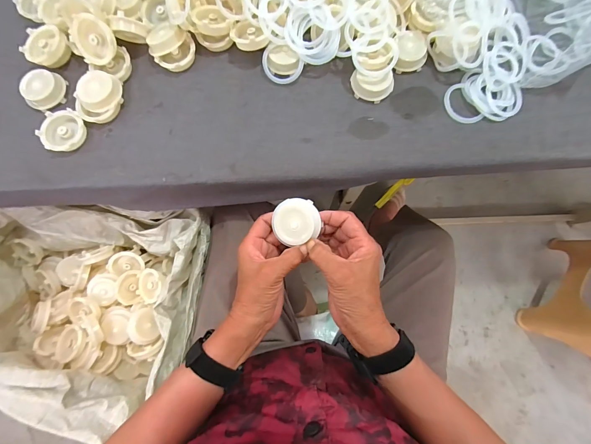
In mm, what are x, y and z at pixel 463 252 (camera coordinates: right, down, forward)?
(641, 116, 1106)

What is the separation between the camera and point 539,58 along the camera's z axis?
0.41 meters

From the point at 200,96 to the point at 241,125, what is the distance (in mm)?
73

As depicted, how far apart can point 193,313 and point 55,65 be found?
424mm

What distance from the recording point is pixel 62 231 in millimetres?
520

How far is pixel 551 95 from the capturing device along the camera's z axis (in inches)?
16.07

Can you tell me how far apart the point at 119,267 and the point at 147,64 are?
0.35 m

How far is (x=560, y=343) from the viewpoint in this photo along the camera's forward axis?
94.2 cm

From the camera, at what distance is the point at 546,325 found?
1.00 m

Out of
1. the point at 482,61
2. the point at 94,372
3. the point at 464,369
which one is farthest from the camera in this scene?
the point at 464,369

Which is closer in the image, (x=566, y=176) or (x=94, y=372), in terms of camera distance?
(x=94, y=372)

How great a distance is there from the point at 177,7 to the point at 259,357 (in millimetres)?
479

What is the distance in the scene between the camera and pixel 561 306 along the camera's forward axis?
948mm

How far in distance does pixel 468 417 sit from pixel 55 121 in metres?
0.62

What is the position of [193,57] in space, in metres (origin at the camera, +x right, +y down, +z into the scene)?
(-0.148, -0.237, 0.418)

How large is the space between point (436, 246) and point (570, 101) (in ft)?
0.90

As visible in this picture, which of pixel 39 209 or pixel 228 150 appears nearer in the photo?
pixel 228 150

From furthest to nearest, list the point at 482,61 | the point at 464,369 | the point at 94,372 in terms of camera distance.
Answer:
the point at 464,369 > the point at 94,372 > the point at 482,61

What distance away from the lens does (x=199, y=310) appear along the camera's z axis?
19.00 inches

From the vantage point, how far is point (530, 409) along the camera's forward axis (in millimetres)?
973

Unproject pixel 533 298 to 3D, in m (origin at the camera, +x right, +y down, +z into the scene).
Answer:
(0.852, 0.275, 1.037)

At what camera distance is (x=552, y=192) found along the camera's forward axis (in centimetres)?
117.5

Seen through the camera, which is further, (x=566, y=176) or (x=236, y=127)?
(x=566, y=176)
